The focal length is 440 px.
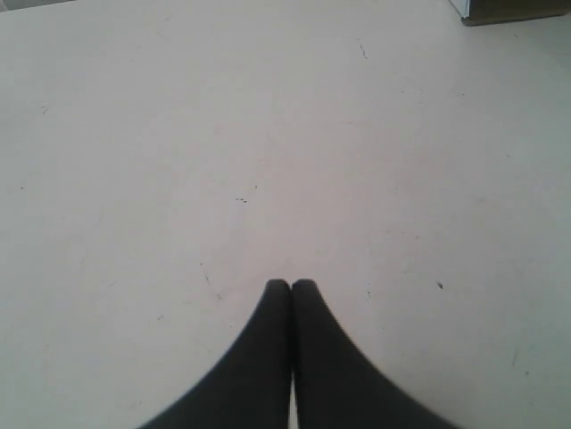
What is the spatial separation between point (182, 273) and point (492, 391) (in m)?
0.18

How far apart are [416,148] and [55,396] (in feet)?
0.94

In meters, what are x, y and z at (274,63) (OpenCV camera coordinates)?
(-0.010, -0.137, 0.457)

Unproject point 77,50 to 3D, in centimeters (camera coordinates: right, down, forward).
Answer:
(-24.2, -16.8, 51.9)

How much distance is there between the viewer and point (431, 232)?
0.28 m

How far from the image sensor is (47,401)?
23.3 cm

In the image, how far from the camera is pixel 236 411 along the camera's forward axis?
0.205 feet

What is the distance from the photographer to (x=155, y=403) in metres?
0.23

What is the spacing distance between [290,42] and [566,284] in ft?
1.16

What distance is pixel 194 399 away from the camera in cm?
6.6

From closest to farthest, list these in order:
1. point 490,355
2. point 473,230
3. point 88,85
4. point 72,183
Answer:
1. point 490,355
2. point 473,230
3. point 72,183
4. point 88,85

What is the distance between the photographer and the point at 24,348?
0.26 metres

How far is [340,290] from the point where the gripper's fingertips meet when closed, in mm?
146

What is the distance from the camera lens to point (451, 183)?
31.3cm

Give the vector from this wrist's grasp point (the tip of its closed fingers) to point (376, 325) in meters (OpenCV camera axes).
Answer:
(0.049, 0.040, 0.123)

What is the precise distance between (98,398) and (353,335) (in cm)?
13.8

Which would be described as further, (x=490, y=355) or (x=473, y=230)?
(x=473, y=230)

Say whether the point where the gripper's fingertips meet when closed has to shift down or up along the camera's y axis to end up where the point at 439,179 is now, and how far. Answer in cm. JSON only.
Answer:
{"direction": "up", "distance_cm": 4.3}

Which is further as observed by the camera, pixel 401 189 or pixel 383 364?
pixel 401 189

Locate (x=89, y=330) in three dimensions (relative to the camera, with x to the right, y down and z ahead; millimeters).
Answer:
(-114, 79, 260)

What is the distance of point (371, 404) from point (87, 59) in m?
0.53

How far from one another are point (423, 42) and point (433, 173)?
19.5 centimetres

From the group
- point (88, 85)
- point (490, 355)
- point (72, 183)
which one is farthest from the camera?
point (88, 85)

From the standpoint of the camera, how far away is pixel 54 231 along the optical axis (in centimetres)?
32.0

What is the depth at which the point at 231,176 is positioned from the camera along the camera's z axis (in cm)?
34.2

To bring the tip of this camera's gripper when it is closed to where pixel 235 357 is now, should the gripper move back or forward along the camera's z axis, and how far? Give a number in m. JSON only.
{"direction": "back", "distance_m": 0.041}
